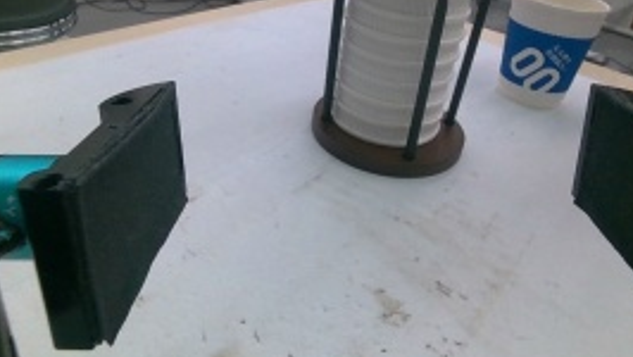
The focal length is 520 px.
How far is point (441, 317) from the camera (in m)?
0.230
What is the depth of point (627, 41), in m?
2.961
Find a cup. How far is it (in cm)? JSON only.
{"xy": [555, 15], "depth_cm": 40.4}
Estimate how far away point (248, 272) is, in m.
0.238
